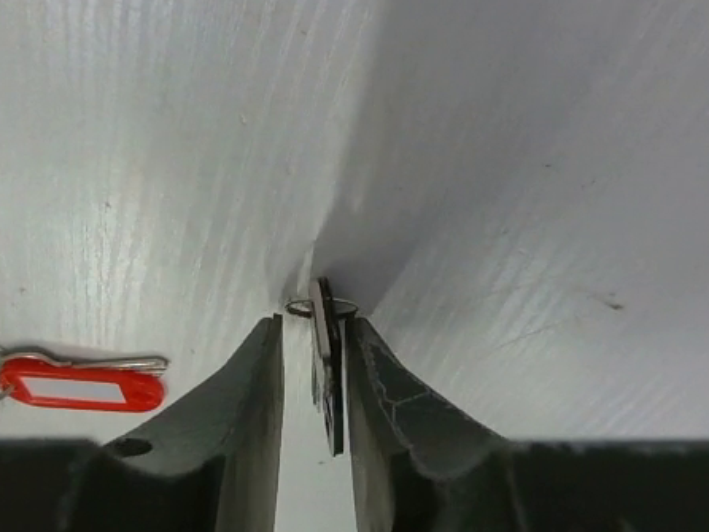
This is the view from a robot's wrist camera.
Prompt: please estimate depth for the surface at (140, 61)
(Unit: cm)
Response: I'd say 10.9 centimeters.

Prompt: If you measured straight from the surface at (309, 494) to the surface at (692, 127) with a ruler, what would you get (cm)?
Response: About 17.4 centimeters apart.

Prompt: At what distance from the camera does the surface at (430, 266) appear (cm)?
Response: 14.1 centimeters, roughly.

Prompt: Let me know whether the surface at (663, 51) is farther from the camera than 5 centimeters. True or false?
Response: true

